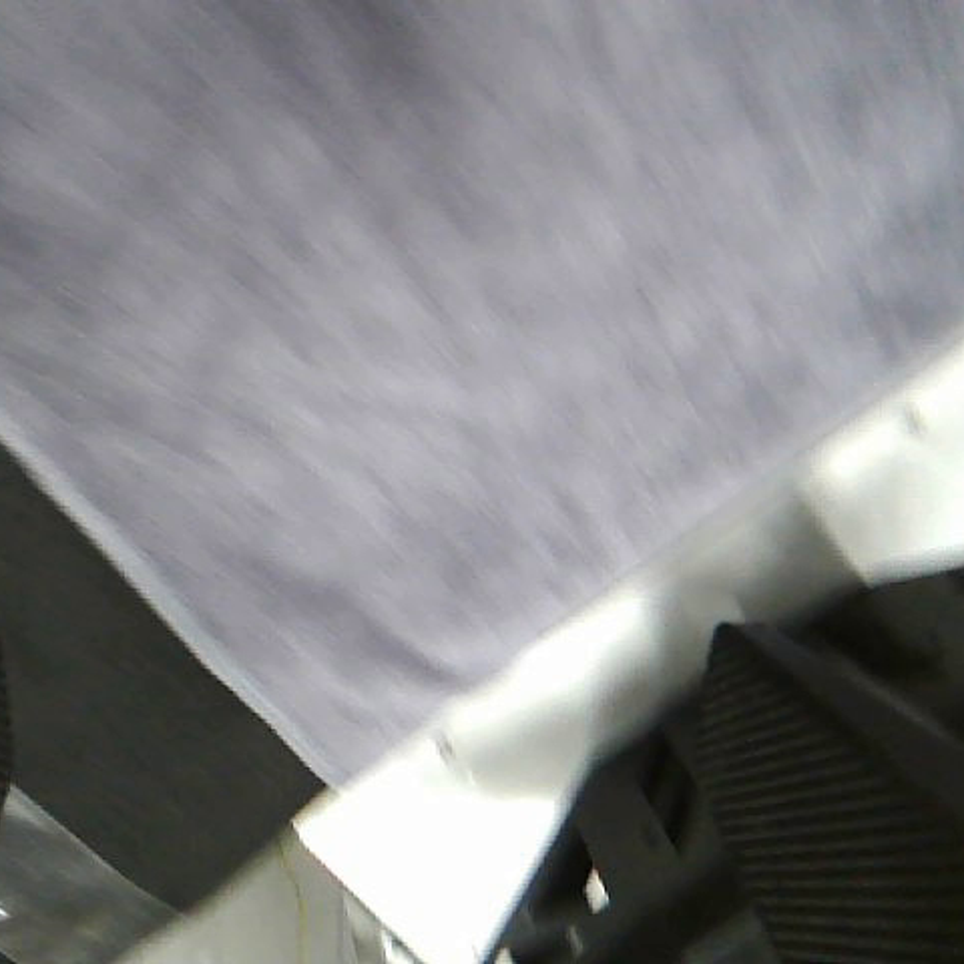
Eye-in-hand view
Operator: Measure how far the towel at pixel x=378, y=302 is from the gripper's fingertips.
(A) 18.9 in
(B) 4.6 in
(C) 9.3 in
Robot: (B) 4.6 in
